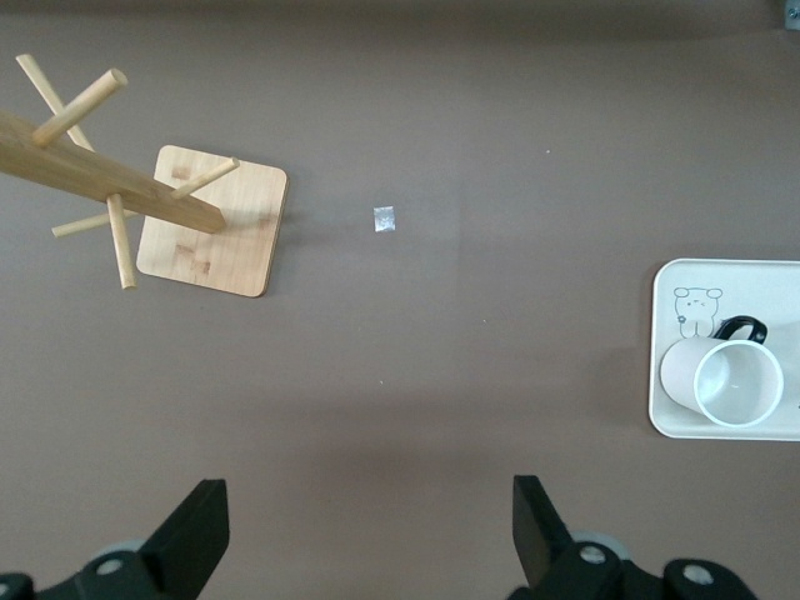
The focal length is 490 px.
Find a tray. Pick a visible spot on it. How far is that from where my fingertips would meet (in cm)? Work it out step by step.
Where the fingertips would meet: pixel (373, 488), depth: about 16.4 cm
Tray: pixel (698, 293), depth: about 59.1 cm
Forward = object depth - fingertip depth = 59.1 - 16.4 = 42.7 cm
Right of the fingertips: about 37.2 cm
Down from the fingertips: about -7.7 cm
Total distance = sqrt(forward^2 + right^2 + down^2) = sqrt(42.7^2 + 37.2^2 + (-7.7)^2) = 57.2 cm
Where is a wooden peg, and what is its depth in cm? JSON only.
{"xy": [113, 80], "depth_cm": 26.2}
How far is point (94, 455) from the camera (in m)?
0.602
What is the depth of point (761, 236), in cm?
59.0
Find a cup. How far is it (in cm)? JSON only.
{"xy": [723, 378], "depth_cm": 59.4}
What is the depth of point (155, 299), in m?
0.597
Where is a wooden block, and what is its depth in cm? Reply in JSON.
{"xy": [231, 259], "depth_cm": 58.7}
